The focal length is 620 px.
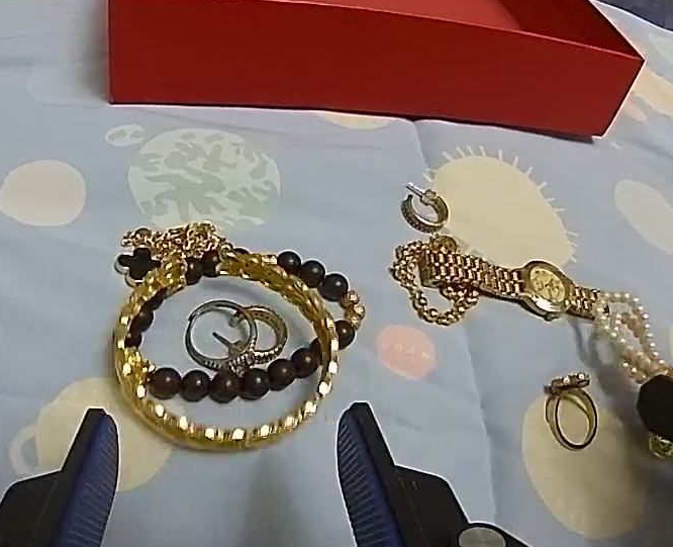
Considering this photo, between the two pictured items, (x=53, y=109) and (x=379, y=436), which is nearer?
(x=379, y=436)

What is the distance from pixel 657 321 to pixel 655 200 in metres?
0.08

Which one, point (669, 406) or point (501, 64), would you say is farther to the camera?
point (501, 64)

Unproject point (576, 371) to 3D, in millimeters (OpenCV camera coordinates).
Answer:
(84, 33, 204)

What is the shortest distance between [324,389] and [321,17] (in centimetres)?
13.4

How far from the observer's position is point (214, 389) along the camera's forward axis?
162 millimetres

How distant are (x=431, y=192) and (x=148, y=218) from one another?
10.6 cm

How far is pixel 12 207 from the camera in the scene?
182 millimetres

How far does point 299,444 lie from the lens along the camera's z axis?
0.16 meters

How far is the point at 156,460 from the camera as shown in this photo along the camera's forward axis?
14.8cm

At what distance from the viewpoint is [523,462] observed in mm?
176

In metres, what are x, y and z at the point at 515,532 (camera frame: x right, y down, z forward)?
(0.052, 0.071, 0.161)

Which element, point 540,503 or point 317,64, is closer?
point 540,503

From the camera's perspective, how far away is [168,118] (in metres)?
0.23

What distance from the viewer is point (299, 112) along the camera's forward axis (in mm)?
250

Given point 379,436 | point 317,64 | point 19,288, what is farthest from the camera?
point 317,64

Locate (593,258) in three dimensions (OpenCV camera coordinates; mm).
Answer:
(107, -6, 245)

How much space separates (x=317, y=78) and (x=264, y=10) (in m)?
0.04

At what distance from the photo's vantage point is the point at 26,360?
0.15 meters

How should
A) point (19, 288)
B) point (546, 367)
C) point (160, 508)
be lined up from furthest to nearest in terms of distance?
1. point (546, 367)
2. point (19, 288)
3. point (160, 508)

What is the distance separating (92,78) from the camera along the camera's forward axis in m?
0.23

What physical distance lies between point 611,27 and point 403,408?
22.7 centimetres

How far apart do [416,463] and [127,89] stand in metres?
0.17
